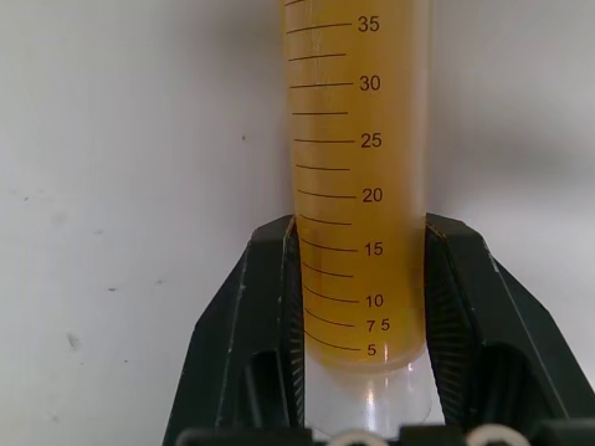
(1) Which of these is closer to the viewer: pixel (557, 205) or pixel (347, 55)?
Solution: Should be pixel (347, 55).
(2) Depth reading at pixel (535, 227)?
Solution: About 0.104 m.
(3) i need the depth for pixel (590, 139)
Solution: Estimated at 0.098 m.
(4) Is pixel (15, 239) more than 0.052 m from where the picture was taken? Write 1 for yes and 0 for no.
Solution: 1
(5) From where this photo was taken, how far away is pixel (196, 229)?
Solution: Estimated at 0.118 m.
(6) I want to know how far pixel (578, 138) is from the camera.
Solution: It's roughly 0.098 m from the lens.
